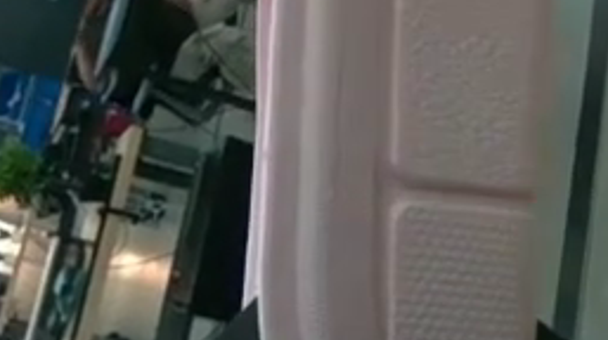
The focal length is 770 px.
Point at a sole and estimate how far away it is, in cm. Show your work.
Location: (410, 83)
Edges: (260, 144), (539, 161)
Apparent size = sqrt((539 - 260)^2 + (161 - 144)^2) = 280 px
Physical size: about 2.5 cm
Distance = focal length * physical size / apparent size = 770 * 2.5 / 280 = 6.9 cm
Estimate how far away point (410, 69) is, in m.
0.067
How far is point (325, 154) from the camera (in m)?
0.067
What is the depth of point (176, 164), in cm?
300.9
